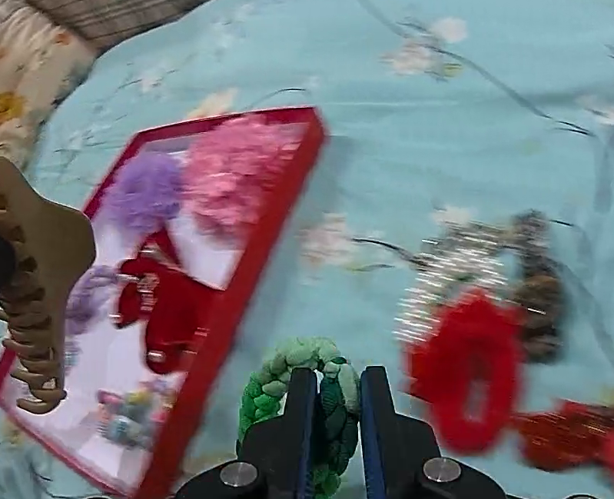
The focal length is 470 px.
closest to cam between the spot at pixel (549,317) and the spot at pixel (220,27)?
I'd say the spot at pixel (549,317).
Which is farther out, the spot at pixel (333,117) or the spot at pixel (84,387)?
That would be the spot at pixel (333,117).
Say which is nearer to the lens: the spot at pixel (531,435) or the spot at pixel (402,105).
The nearer one is the spot at pixel (531,435).
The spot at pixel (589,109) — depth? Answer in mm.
Close to 249 millimeters.
